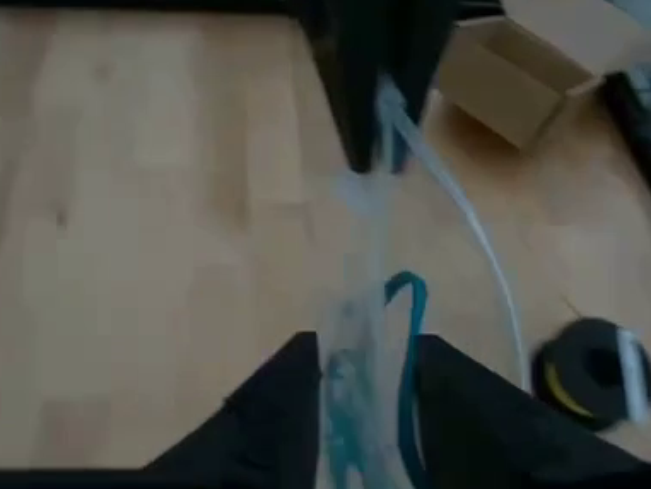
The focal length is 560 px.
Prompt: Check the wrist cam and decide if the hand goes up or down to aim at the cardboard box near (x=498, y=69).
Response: Up

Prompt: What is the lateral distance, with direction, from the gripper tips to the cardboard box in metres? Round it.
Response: 0.13 m to the right

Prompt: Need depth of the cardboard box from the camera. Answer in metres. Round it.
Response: About 0.42 m

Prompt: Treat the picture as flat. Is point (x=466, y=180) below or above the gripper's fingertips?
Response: Above

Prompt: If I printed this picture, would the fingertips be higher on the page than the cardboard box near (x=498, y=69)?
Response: No

